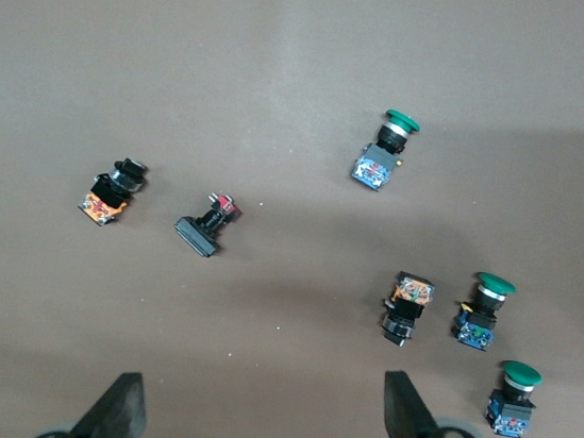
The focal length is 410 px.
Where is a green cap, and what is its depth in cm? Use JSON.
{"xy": [397, 117], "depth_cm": 40.3}
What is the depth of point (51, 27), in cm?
43.7
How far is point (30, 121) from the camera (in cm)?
45.6
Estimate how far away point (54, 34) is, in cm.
43.8
